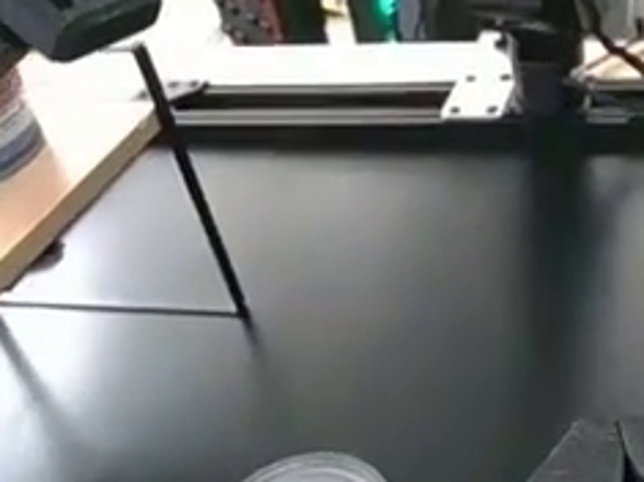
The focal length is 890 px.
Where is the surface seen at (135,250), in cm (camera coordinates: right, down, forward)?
(-12.9, 0.9, 69.7)

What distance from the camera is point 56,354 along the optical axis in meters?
0.615

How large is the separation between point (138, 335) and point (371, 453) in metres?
0.203

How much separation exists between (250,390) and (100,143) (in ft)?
0.516

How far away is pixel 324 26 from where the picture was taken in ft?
9.897

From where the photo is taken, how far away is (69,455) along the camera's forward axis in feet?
1.747

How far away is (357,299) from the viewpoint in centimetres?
58.2

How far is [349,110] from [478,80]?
11.2cm

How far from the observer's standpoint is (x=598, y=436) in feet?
0.303

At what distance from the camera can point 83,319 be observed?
0.642 meters

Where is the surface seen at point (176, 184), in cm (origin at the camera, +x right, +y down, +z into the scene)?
(-11.0, -4.3, 76.5)

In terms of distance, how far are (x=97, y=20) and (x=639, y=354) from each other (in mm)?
312

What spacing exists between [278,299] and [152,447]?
13.0 cm

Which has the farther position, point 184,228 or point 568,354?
point 184,228

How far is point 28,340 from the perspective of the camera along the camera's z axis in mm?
637

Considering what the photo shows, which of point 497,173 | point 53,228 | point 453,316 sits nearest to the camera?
point 53,228

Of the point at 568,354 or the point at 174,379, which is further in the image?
the point at 174,379

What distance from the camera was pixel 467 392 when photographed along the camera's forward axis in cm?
48.5

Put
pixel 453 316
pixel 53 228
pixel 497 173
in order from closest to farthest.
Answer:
pixel 53 228 → pixel 453 316 → pixel 497 173

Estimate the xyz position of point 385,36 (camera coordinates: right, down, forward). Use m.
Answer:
(0.174, -0.532, 2.393)

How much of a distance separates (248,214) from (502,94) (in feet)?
0.738

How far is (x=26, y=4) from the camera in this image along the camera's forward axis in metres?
0.357

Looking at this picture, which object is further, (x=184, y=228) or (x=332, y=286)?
(x=184, y=228)
